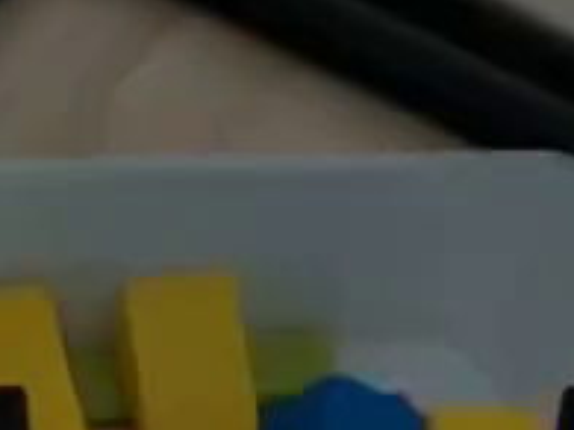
What's the distance to the surface at column 278, row 134 from the camera position, in inches? Answer in JSON.
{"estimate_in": 14.1}
So how far away from us is the surface at column 213, row 86 in this picture, in inches? Answer in JSON.
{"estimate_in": 14.4}
Please tell me the depth of the surface at column 525, row 242 as seen from the camera. Use inches. Answer in JSON.
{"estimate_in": 10.2}
Tell me if the surface at column 7, row 219 is beyond 10 inches from the camera. Answer in JSON.
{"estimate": false}
Of the two, the surface at column 7, row 22 and the surface at column 298, row 228, which is closest to the camera? Answer in JSON.
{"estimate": "surface at column 298, row 228"}
What distance is the surface at column 7, row 134 from the camera at, in inches? Answer in JSON.
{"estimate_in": 12.8}
